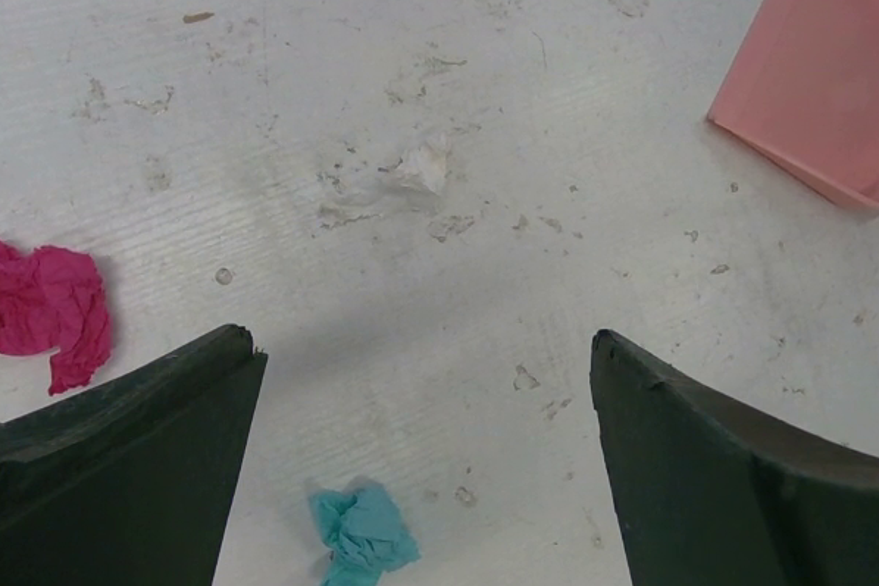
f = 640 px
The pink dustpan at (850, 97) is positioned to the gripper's right.
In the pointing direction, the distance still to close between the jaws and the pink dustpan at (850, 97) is 22.3 cm.
